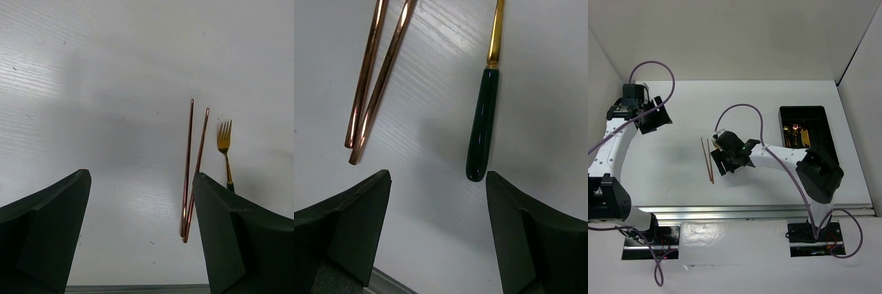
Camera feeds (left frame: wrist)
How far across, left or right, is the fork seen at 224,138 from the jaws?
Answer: 12.4 cm to the right
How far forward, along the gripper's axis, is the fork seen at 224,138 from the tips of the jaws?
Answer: about 17.7 cm
